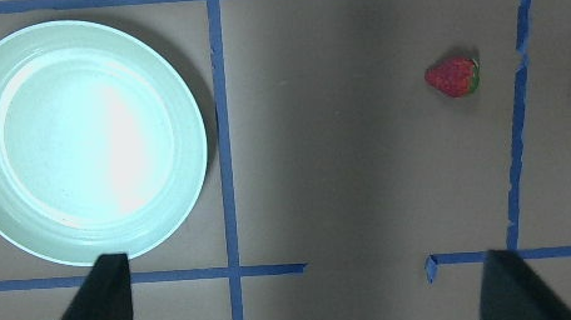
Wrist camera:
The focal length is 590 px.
Tell the distance of the fingers tips to the pale mint plate seen at (79,131). (in centimetres) Roughly is fine. Number only.
=> 35
Robot self-check: advance 17 cm in gripper direction; still short of the strawberry seen at (455,75)? True or false?
=> True
With respect to the gripper, is the strawberry seen at (455,75) located on the left or on the right?
=> right
How far is the strawberry seen at (455,75) from the tool's pointing line, up or down, in the wrist camera image in centimetres? Roughly is fine. Number only. Use signs: + is down.
=> -2
